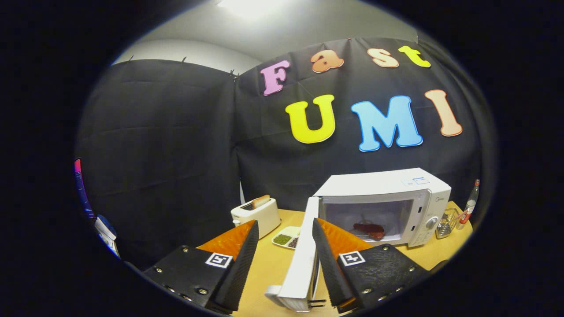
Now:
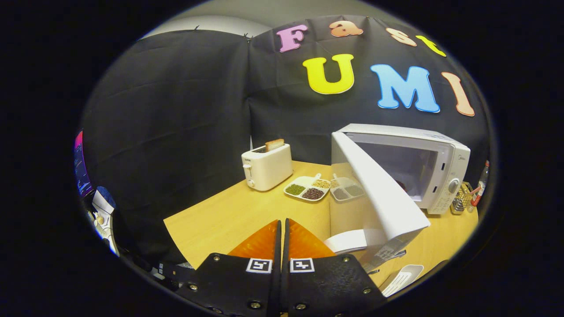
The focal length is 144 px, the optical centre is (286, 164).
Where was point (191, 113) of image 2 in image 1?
[181, 163]
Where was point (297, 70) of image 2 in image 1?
[281, 117]
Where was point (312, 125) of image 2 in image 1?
[297, 174]
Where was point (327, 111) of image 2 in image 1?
[311, 159]
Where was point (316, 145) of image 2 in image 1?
[302, 195]
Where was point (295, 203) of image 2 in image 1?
[281, 251]
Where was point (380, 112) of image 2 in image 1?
[362, 157]
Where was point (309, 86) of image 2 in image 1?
[292, 135]
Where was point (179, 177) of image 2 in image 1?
[174, 222]
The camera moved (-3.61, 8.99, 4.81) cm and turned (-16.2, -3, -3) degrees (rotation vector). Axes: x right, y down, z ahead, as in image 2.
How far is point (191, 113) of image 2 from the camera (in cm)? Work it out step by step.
Match in image 1: (181, 163)
Lens distortion: too large to triangulate
Depth ≈ 62.2 cm
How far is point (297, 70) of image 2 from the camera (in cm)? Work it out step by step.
Match in image 1: (281, 117)
Lens distortion: too large to triangulate
Depth ≈ 71.6 cm
